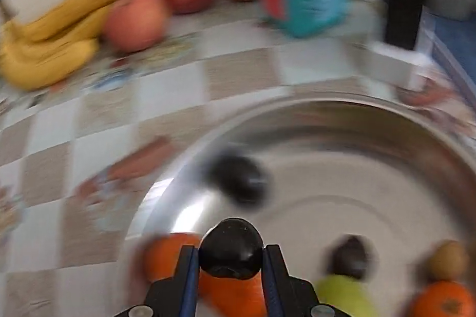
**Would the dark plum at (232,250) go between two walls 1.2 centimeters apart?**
No

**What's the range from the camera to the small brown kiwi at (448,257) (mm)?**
About 137 millimeters

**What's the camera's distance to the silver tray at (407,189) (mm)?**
About 182 millimeters

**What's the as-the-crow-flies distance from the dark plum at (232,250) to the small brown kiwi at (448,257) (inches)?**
About 4.8 inches

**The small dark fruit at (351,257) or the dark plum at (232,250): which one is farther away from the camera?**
The small dark fruit

